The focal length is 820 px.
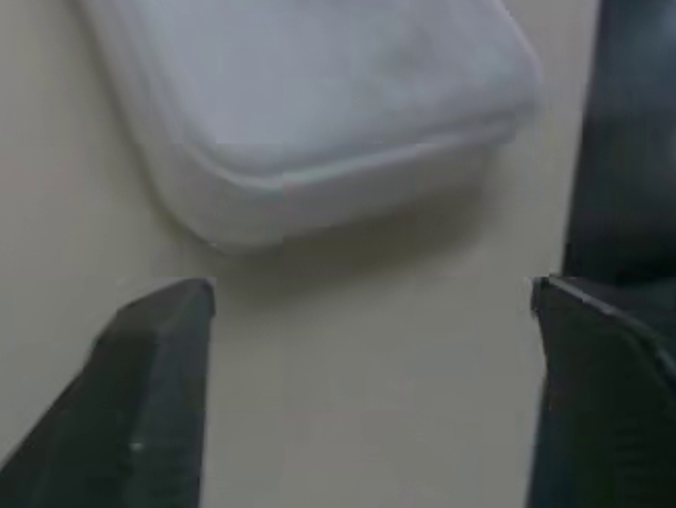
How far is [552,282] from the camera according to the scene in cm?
10.2

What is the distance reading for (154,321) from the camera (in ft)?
0.264

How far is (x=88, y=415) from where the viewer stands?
0.067 m

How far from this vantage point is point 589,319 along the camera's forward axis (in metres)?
0.088
